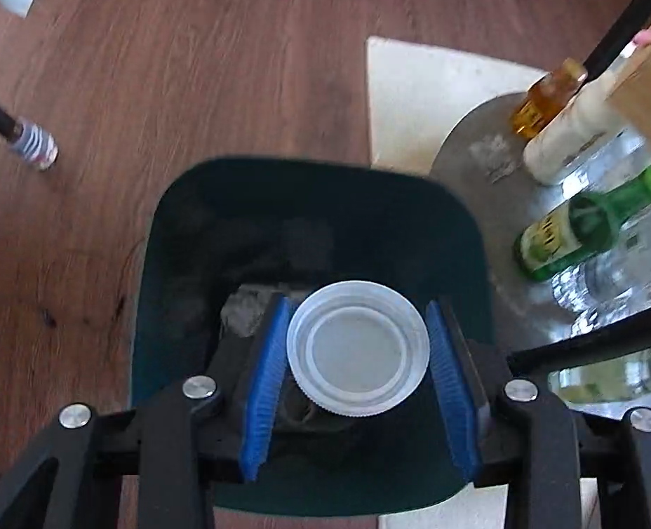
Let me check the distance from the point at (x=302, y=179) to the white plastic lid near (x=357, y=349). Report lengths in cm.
19.0 cm
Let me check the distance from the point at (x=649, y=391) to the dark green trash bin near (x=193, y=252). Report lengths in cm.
40.4 cm
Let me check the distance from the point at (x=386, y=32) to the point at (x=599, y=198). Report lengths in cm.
51.2 cm
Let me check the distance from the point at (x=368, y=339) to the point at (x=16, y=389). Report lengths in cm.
55.5 cm
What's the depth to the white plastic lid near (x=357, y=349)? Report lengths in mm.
127 mm
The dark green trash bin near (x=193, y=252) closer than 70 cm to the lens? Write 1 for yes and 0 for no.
1
